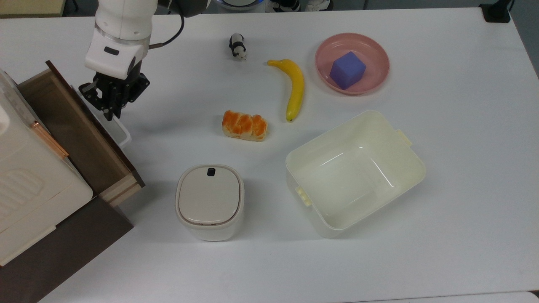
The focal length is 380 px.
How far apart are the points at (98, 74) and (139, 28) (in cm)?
13.3
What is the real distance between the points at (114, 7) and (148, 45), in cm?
9.6
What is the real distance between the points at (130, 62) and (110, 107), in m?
0.175
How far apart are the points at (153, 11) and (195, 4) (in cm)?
8.4
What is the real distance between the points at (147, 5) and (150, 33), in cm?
7.0
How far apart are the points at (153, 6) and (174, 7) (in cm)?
7.8
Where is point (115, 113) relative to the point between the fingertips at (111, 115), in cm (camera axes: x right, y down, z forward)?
0.8, -0.4, 0.0
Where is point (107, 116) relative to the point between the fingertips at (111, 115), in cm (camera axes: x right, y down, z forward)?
-0.1, 0.3, -1.7
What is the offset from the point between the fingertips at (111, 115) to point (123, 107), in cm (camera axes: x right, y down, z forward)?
2.7, -1.6, -1.0
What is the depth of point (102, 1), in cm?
54.3
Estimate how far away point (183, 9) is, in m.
0.639
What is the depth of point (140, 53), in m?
0.614
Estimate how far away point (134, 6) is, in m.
0.541
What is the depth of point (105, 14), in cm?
55.9
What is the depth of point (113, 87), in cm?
68.2
